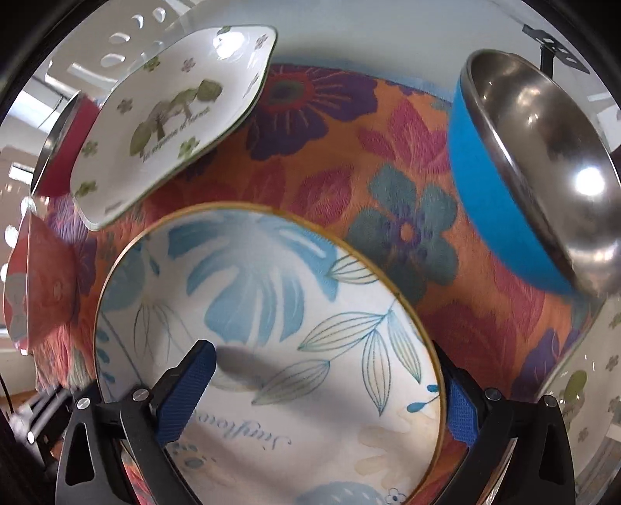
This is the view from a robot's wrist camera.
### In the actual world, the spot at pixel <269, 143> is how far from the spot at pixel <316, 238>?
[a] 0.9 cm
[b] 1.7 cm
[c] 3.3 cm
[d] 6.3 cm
[d] 6.3 cm

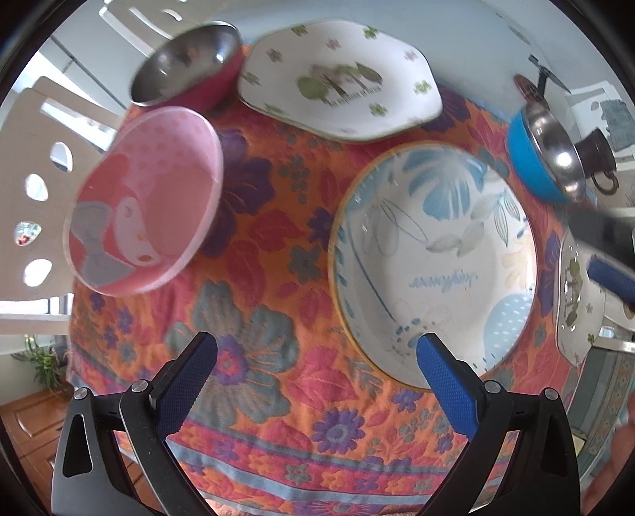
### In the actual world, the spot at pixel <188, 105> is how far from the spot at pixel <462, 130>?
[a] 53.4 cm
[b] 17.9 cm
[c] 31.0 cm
[c] 31.0 cm

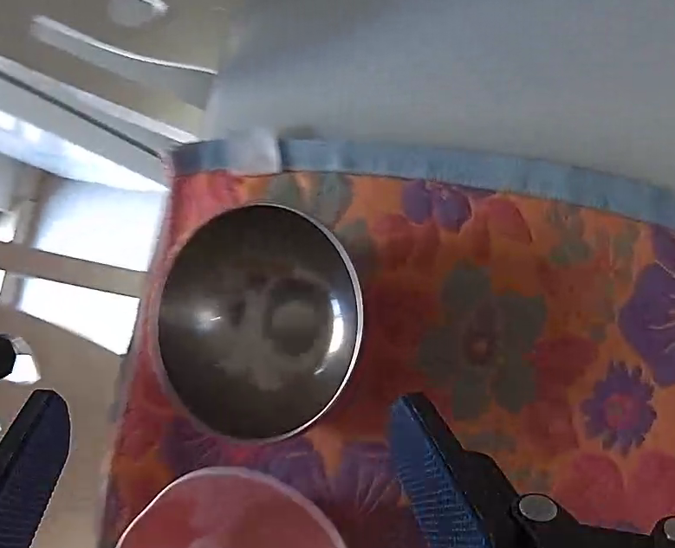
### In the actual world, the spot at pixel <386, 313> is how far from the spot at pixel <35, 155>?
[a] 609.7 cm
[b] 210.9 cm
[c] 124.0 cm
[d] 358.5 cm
[c] 124.0 cm

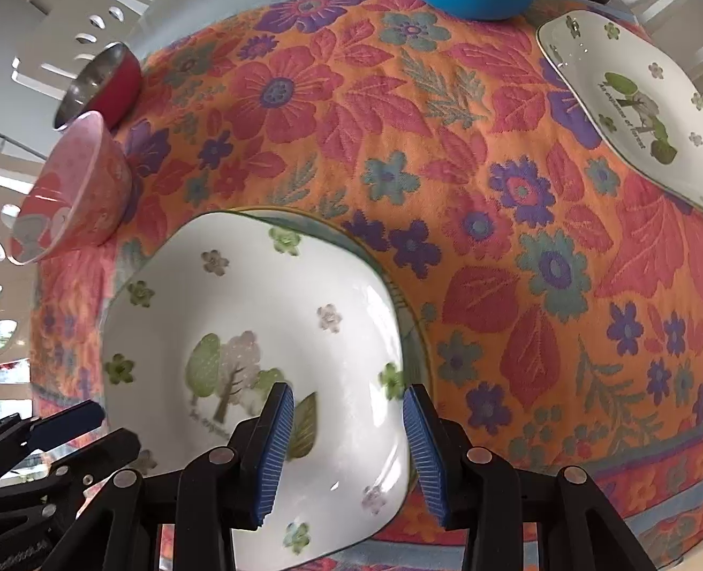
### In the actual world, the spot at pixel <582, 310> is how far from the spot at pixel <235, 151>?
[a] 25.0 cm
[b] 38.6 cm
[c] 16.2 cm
[a] 25.0 cm

